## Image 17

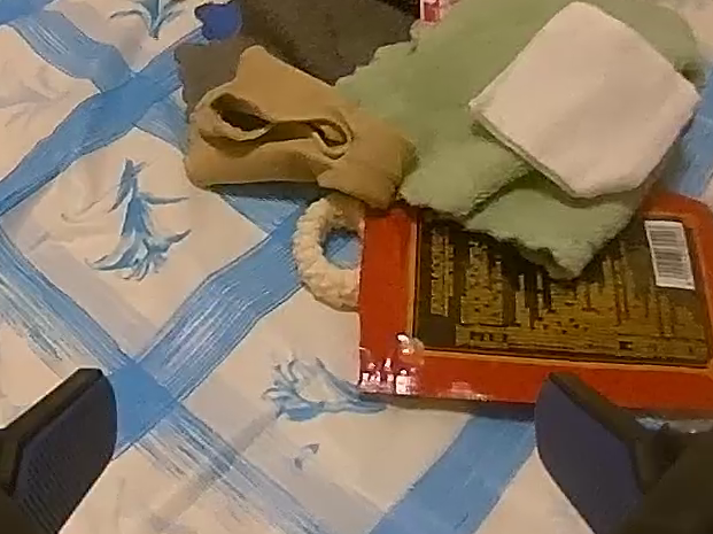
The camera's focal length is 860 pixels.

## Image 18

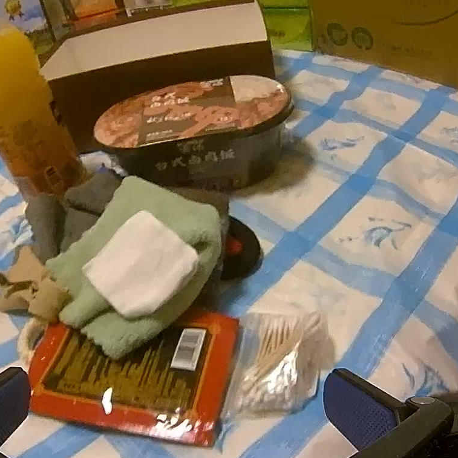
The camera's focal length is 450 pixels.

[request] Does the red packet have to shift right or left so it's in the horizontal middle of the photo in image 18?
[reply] right
